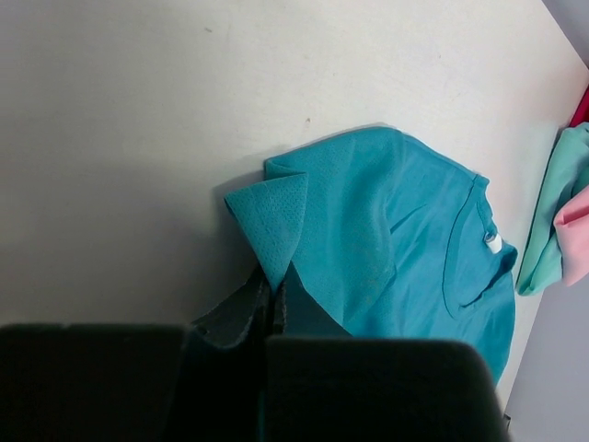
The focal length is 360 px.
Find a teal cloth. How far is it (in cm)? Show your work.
Position in the image: (567, 170)
Edge pixels: (534, 293), (582, 123)
Apparent size = sqrt((582 - 534)^2 + (293 - 123)^2) = 177 px
Actual size ≈ 23.0 cm
Distance from the camera = focal length * actual size / apparent size = 360 * 23.0 / 177 = 46.8 cm
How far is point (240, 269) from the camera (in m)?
0.145
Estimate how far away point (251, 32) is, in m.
0.122
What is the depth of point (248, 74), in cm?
12.5
